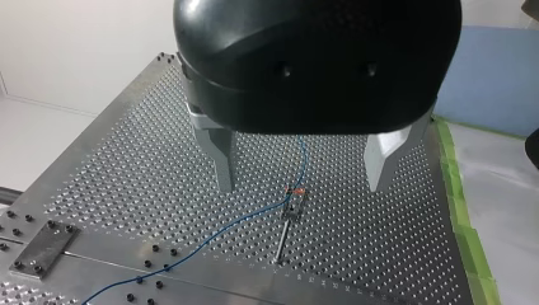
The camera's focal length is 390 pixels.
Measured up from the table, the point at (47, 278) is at 0.0 centimetres.
